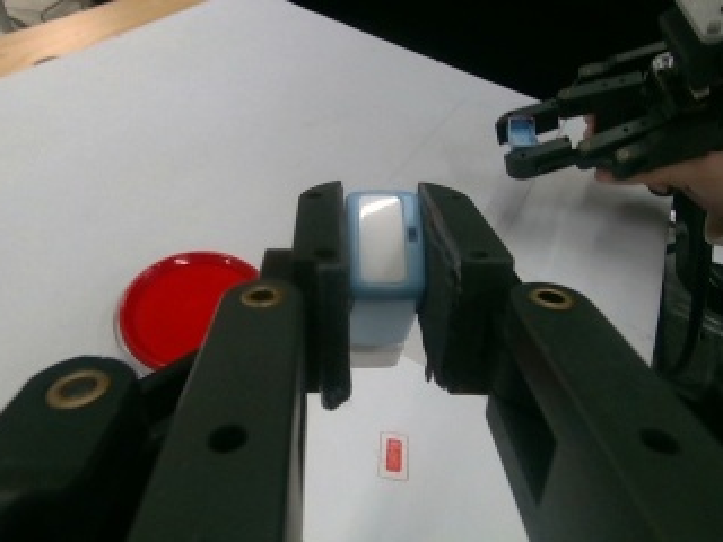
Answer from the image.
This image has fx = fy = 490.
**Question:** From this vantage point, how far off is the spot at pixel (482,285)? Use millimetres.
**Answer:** About 85 mm.

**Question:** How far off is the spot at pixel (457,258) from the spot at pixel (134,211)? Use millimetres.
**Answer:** About 267 mm.

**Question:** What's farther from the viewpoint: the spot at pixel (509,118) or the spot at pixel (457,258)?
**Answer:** The spot at pixel (509,118).

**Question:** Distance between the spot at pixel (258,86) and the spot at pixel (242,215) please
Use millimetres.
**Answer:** About 162 mm.

